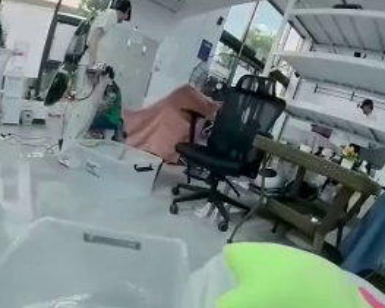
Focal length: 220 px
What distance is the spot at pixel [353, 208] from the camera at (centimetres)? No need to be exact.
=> 107 cm.
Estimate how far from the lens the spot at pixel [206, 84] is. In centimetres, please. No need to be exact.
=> 541 cm.
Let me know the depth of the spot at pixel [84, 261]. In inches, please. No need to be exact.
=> 24 in.
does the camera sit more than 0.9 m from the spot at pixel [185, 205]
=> Yep.
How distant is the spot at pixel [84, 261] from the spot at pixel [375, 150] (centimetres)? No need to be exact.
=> 229 cm.
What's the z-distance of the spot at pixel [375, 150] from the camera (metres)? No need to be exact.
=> 1.64 m.
